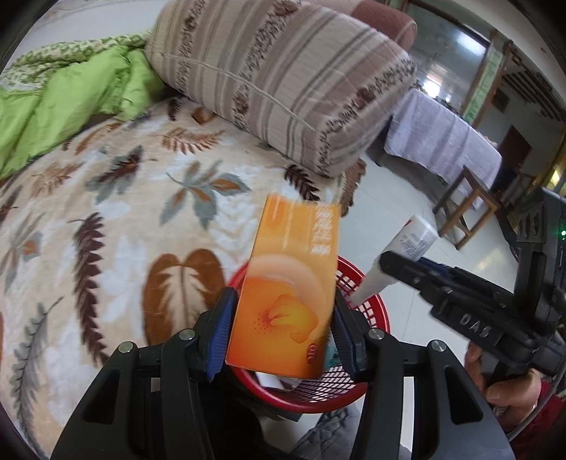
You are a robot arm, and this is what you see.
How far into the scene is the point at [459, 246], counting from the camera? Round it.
Estimated at 47 in.
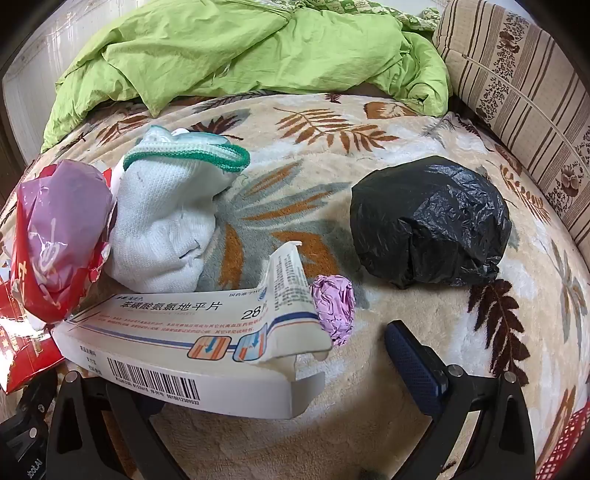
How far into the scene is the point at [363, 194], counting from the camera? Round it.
Estimated at 5 in.
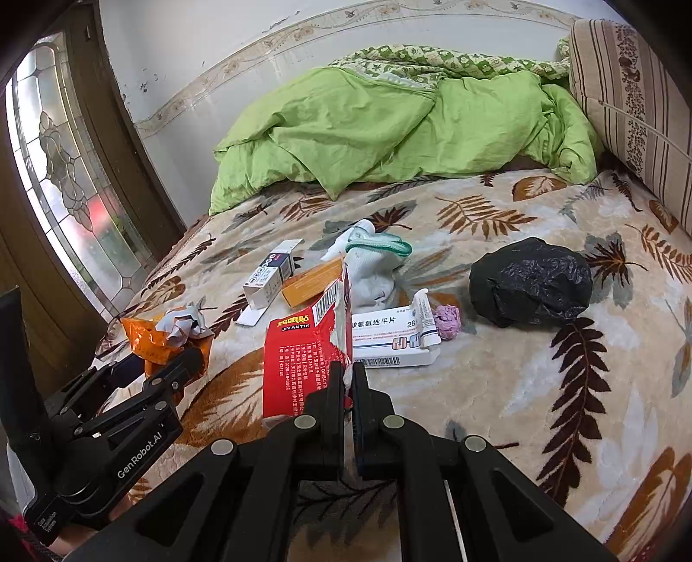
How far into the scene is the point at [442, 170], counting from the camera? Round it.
Estimated at 19 in.
